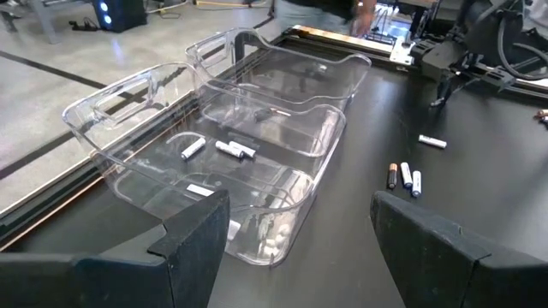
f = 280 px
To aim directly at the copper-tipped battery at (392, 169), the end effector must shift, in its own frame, down.
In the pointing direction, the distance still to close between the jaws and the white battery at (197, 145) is 26.4 cm.
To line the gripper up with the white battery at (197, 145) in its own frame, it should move 11.9 cm to the left and 6.0 cm down.
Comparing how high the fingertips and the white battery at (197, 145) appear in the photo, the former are lower.
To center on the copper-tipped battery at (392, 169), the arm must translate right.
